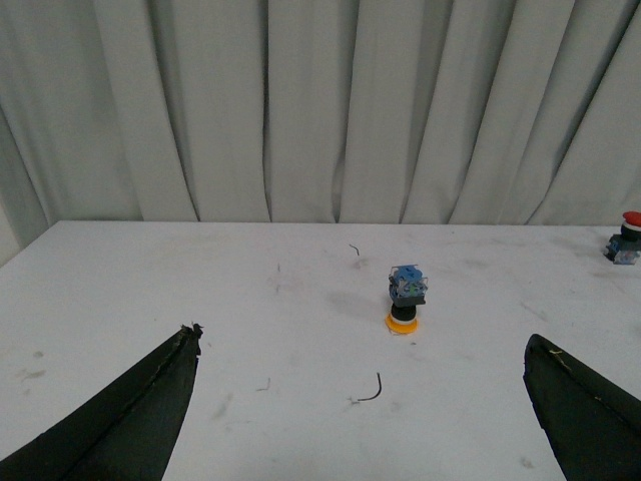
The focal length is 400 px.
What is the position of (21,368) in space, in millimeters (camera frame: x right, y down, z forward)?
(-311, 126, 411)

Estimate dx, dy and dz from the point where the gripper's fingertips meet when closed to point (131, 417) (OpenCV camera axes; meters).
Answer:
(-0.042, 0.009, -0.031)

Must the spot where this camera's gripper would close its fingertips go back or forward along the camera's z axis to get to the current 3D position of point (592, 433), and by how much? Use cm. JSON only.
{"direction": "back", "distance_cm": 2.4}

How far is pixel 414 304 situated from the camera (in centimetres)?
45.2

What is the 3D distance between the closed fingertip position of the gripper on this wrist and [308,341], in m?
0.364

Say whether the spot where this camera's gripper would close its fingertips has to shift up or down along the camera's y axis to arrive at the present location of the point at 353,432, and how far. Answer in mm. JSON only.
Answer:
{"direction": "down", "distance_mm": 145}

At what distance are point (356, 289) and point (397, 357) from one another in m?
0.127

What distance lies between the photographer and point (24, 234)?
0.607 m

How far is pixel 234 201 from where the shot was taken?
67.0 cm

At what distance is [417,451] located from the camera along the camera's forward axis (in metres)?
0.343

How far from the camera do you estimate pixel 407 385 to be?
40.4 cm

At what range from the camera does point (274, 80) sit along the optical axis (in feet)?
1.795

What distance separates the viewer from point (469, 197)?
66.2 cm

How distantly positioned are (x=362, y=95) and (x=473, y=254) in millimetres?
295

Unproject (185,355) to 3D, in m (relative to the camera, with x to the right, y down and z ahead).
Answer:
(-0.031, 0.025, 0.090)

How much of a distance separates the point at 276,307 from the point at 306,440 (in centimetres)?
18.7

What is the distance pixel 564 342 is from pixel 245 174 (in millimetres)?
495

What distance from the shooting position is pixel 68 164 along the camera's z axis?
2.024ft

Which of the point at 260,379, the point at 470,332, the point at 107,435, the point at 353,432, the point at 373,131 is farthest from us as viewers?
the point at 373,131

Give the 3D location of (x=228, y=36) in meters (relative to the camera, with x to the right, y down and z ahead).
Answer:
(-0.119, -0.272, 0.514)

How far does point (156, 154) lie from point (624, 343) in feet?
2.205

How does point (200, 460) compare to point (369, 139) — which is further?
point (369, 139)

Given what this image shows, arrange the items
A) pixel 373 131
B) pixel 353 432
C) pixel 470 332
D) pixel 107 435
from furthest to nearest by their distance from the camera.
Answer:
pixel 373 131, pixel 470 332, pixel 353 432, pixel 107 435

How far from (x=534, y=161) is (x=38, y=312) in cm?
72.9

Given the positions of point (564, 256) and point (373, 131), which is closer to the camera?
point (373, 131)

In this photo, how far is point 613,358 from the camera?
1.463ft
